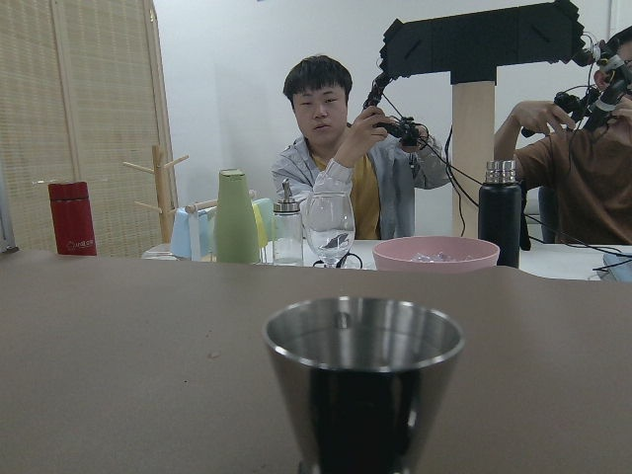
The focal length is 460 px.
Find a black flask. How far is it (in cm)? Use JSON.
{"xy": [499, 193], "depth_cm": 77.9}
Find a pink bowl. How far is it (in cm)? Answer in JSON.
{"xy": [457, 246], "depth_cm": 80.0}
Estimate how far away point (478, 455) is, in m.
0.236
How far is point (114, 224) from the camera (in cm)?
178.4
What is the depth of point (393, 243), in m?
0.811
